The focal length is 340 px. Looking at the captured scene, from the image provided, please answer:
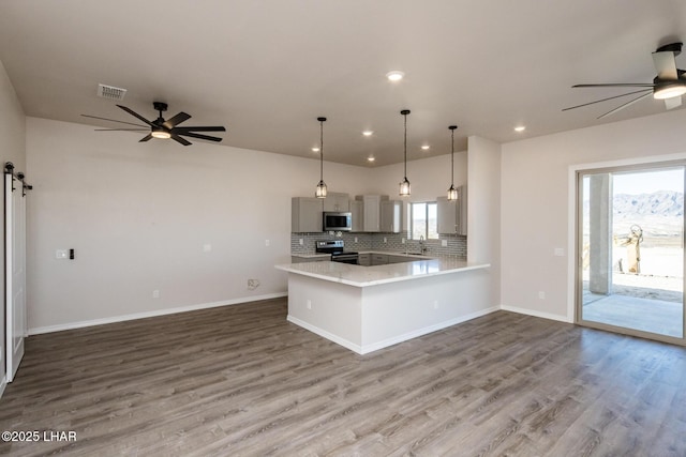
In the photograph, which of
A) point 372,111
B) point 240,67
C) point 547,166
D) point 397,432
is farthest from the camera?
point 547,166

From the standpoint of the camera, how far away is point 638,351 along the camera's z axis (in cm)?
399

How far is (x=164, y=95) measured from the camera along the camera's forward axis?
3.73 metres

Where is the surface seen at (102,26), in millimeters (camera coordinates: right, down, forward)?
(-1750, -1473, 2465)

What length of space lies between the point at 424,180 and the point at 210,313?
4942 millimetres

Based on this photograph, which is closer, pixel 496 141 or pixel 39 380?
pixel 39 380

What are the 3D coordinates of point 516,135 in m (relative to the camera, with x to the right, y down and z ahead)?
(2.74, -1.48, 5.36)

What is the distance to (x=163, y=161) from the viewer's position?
5.52 metres

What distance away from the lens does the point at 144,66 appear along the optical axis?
307 centimetres

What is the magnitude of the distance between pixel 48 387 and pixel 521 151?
6.79 metres

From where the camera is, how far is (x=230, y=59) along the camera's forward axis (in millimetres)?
2941

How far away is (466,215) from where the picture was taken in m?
6.03

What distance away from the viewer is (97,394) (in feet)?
9.74

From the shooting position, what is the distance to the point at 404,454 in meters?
2.23

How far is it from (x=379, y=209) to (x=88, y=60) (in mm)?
5796

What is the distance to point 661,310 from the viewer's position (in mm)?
4465

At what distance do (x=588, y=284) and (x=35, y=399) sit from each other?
662cm

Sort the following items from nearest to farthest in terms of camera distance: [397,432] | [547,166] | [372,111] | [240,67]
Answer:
1. [397,432]
2. [240,67]
3. [372,111]
4. [547,166]

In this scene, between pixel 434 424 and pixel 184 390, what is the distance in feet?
7.14

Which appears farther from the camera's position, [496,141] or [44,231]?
[496,141]

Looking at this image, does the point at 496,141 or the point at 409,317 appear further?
the point at 496,141

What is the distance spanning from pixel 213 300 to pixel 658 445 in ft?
19.2

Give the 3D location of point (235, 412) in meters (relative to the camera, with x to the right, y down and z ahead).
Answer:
(-0.86, 1.47, 2.70)
